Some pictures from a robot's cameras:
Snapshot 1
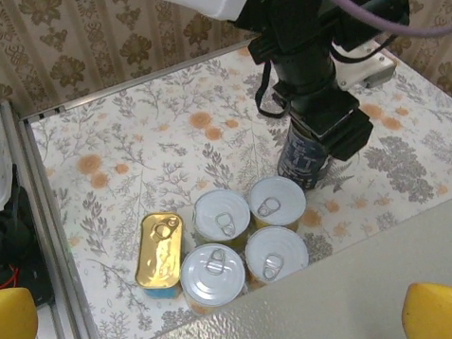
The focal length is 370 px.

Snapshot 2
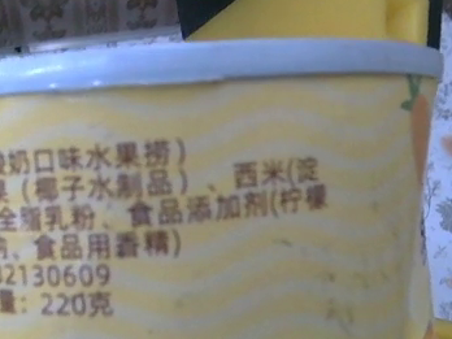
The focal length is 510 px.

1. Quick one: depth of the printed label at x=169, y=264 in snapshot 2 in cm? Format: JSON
{"estimate_cm": 5}
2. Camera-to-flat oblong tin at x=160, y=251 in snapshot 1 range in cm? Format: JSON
{"estimate_cm": 46}
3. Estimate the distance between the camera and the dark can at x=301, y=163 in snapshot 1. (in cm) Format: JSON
{"estimate_cm": 50}
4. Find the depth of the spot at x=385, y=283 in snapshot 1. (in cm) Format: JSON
{"estimate_cm": 13}
